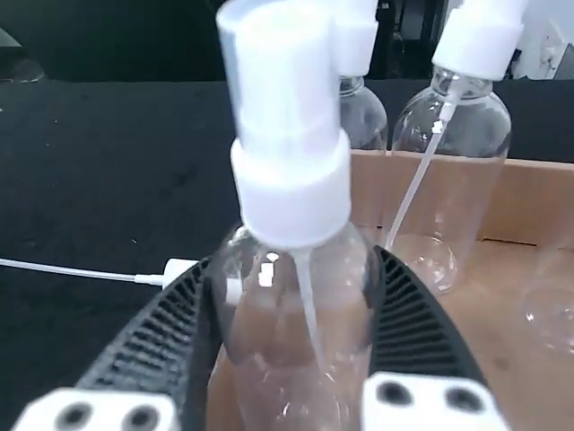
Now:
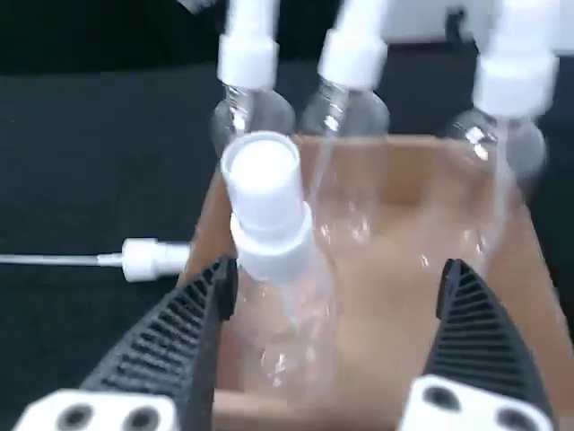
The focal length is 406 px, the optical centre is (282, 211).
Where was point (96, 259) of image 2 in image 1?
[133, 277]
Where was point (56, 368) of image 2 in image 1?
hidden
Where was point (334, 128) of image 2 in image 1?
[441, 132]
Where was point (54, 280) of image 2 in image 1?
[85, 294]
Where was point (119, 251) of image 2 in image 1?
[159, 273]
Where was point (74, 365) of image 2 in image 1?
hidden
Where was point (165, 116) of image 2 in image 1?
[223, 132]
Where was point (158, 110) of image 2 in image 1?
[216, 126]
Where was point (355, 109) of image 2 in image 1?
[471, 107]
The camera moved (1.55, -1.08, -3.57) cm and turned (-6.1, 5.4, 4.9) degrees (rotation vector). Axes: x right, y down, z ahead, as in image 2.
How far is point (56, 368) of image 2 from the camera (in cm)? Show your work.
Same point in image 1: hidden, so can't triangulate
Estimated depth ~ 21.6 cm
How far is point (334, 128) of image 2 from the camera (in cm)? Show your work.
Same point in image 1: (441, 132)
Lens distortion: small
Corrected for the turn = (441, 132) rotated by (6.1, -5.4, -4.9) degrees = (393, 77)
Parallax in x = 393 - 334 = 59 px
Pixels from centre = 393 - 282 = 111 px
Depth = (focal length * move right - pixels from centre * move ahead) / parallax = (406 * 1.55 - 111 * (-3.57)) / 59 = (629.3 - (-396.27)) / 59 = 1025.57 / 59 = 17.4 cm
